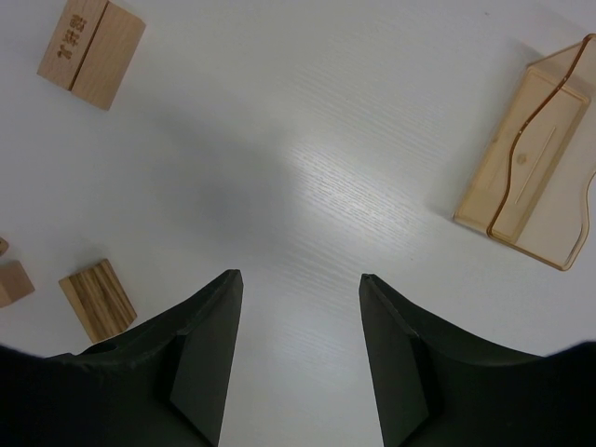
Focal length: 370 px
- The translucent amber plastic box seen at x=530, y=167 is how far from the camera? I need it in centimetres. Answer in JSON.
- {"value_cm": 33.7}
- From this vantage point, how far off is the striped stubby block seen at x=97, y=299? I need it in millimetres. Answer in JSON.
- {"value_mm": 296}
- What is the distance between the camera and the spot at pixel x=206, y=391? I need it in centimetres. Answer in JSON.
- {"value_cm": 9.9}
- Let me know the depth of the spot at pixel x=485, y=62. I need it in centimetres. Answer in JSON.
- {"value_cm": 31.6}
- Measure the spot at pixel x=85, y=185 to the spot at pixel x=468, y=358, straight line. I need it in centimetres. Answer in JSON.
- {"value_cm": 32.6}
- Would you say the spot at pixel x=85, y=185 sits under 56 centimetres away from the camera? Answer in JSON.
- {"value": true}
